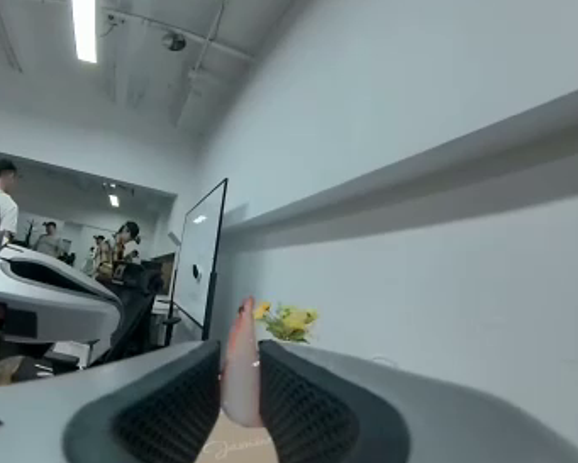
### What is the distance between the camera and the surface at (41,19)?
1409 mm.

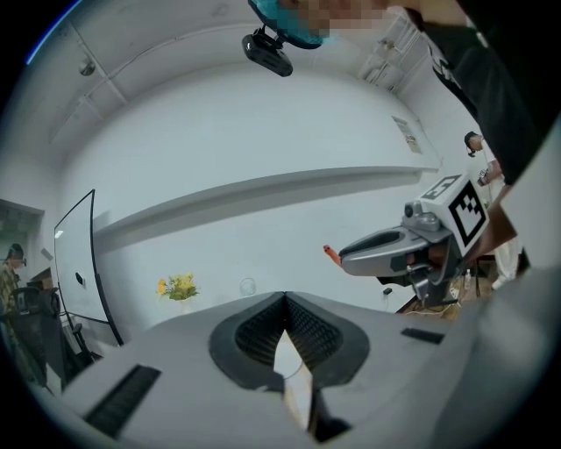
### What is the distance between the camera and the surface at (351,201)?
971 mm.

